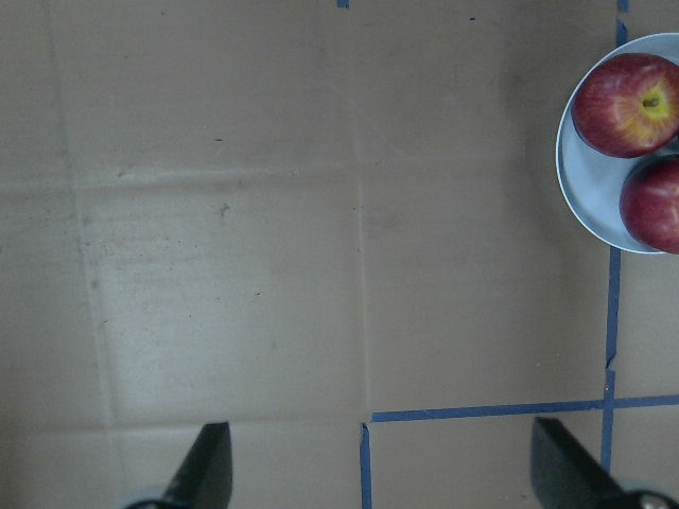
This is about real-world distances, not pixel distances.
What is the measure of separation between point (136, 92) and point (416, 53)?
23.9cm

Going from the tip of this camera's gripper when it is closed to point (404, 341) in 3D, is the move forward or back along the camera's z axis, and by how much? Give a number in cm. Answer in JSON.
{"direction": "forward", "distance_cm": 29.5}

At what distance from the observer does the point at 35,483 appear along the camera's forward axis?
474 millimetres

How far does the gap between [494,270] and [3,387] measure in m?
0.468

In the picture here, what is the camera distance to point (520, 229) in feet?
1.437

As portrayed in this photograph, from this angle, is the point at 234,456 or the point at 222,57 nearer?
the point at 222,57

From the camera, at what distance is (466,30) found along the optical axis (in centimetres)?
41.0

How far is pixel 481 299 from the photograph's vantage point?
1.472 ft

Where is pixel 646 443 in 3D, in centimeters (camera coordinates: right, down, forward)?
(29.7, 18.2, 47.5)

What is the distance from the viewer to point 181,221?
0.435 m

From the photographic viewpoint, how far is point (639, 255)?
44.3cm

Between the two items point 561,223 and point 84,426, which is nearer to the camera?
point 561,223

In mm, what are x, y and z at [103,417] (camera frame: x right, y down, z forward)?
(-224, 152, 464)

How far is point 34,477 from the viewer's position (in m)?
0.473

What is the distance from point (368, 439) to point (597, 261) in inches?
10.56

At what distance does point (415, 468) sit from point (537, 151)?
1.039ft

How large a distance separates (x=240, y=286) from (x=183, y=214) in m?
0.081

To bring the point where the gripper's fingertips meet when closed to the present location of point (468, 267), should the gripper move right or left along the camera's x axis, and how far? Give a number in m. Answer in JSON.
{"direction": "right", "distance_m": 0.103}

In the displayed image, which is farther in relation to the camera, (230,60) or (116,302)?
(116,302)

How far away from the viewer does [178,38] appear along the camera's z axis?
1.345 ft

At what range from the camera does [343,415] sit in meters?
0.467

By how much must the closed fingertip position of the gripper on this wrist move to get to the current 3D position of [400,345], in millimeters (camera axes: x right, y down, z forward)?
(43, 24, 295)

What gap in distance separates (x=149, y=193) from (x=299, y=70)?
0.168 metres

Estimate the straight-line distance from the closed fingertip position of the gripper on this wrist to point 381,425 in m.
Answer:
0.327

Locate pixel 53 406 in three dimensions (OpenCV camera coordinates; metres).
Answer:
(-0.270, 0.142, 0.462)
